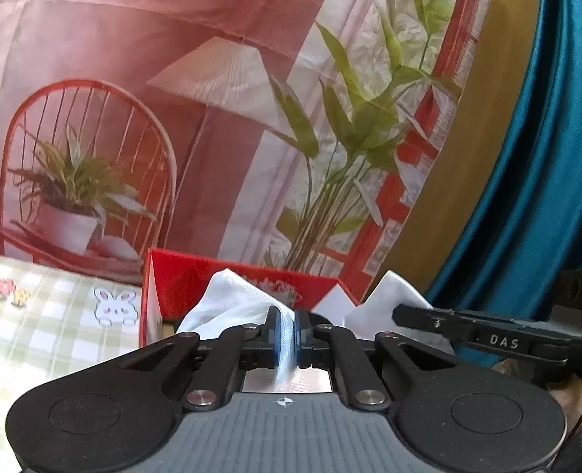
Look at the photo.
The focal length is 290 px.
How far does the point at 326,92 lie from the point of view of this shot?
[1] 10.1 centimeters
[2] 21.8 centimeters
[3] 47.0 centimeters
[3]
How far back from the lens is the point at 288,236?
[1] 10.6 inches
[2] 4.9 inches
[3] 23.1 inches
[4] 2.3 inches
[3]
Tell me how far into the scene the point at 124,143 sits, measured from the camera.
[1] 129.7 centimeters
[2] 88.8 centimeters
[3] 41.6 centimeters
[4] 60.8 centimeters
[3]
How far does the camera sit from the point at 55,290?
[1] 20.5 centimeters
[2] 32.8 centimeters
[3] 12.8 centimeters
[2]
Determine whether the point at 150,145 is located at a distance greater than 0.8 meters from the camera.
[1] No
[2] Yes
[1]
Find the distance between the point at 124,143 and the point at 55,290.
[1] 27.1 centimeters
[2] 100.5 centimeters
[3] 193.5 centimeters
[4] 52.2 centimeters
[1]
